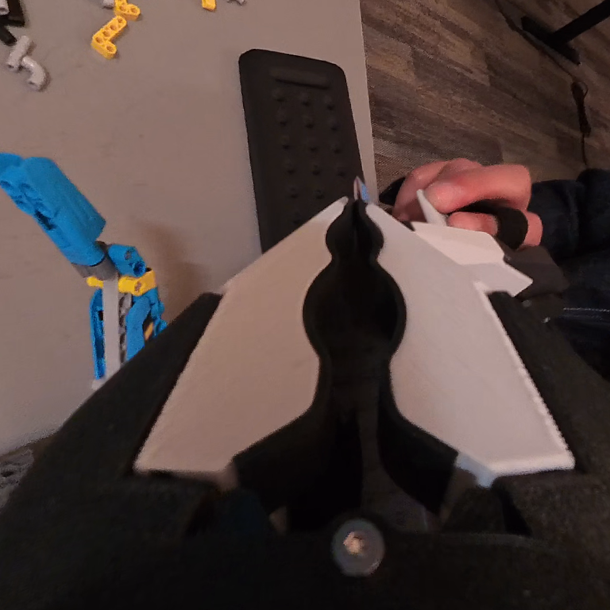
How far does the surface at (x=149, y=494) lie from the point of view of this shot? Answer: 6.7 centimeters
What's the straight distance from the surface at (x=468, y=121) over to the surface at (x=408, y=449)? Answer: 193.9 centimeters
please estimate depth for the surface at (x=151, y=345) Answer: 8.8 centimeters
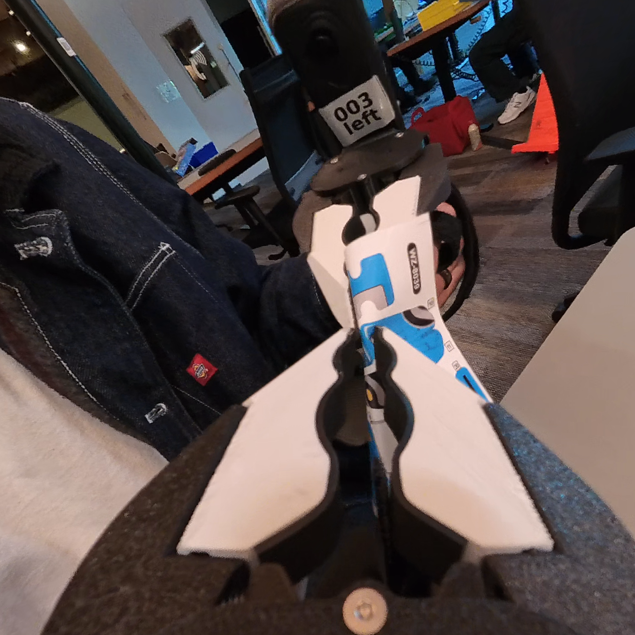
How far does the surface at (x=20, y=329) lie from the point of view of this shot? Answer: 27.7 centimeters
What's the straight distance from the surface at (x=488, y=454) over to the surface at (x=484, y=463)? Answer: 0.3 centimeters
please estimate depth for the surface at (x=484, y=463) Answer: 7.1 centimeters
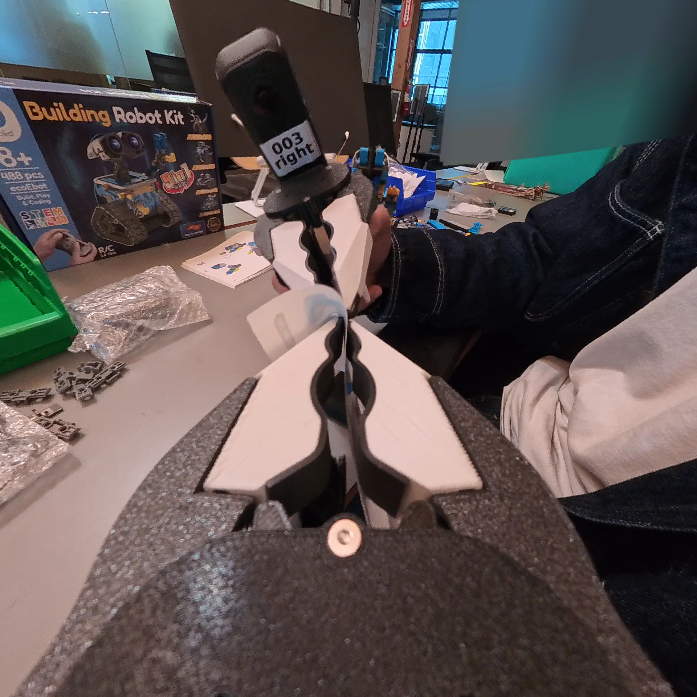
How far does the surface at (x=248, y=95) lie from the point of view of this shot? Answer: 18.5 centimeters
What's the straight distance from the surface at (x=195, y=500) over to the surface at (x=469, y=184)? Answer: 165.4 centimeters
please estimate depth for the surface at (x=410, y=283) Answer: 31.9 centimeters
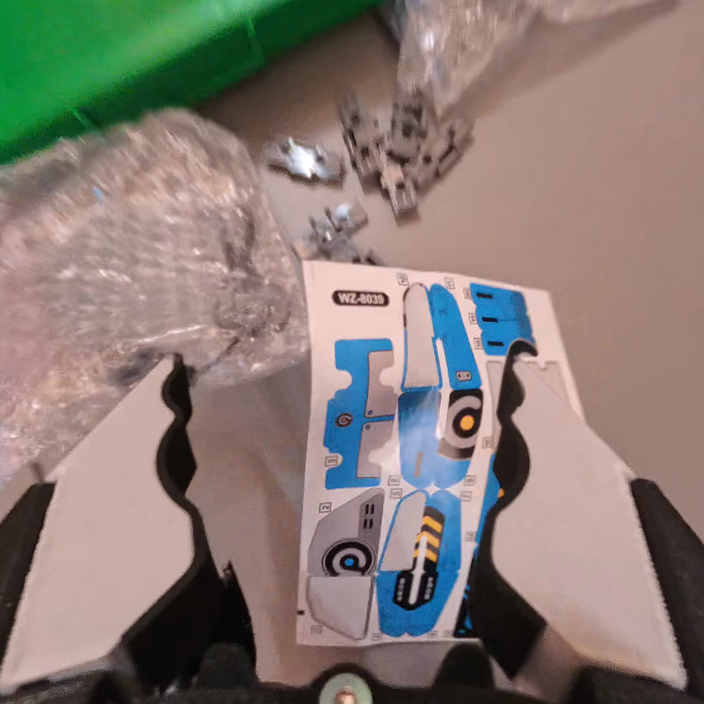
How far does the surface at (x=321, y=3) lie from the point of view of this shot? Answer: 20.6 centimeters
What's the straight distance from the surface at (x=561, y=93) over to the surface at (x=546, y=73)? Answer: 1.2 centimeters
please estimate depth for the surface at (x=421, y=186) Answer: 22.9 centimeters
